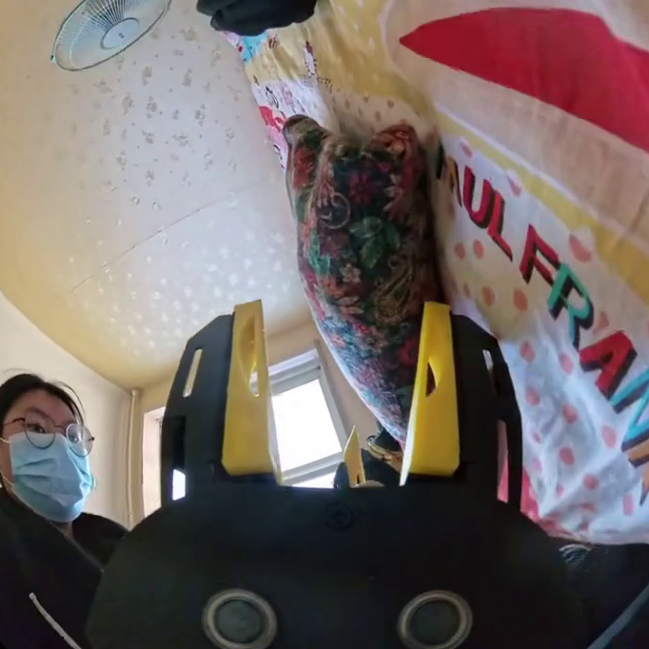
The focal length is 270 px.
What distance is there between the surface at [231, 120] and the surface at [237, 147]? (Unit: centimeters) Tell me briefly.
=> ~13.4 centimeters
Please verify whether the lens is less than 50 centimeters from the surface at [154, 167].
=> no
Work out how far the surface at [285, 421] is from the camera's viewpoint. (Unit: centimeters) Tell me briefly.
=> Close to 195.4 centimeters.
